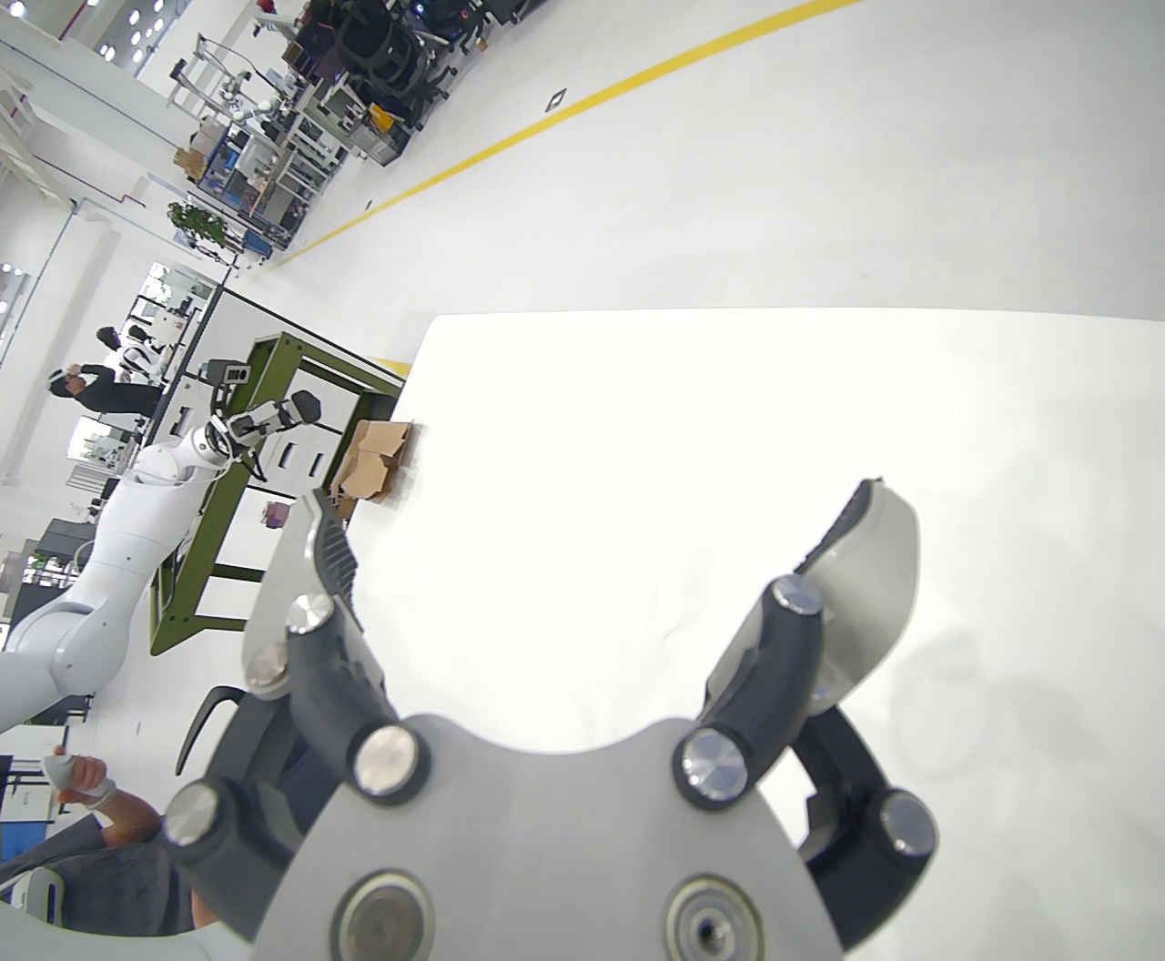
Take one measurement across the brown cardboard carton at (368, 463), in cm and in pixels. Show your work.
True size ~ 14.4 cm
Endpoints: (357, 498), (383, 421)
Size in the image = sqrt((383 - 357)**2 + (498 - 421)**2) = 81 px
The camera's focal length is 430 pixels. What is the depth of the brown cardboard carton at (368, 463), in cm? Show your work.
Depth = focal length * true size / size in the image = 430 * 14.4 / 81 = 76.4 cm
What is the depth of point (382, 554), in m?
0.689
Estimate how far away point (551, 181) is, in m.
2.006
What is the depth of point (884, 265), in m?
0.916
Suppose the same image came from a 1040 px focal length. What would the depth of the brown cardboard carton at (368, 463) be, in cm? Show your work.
Depth = focal length * true size / size in the image = 1040 * 14.4 / 81 = 184.9 cm
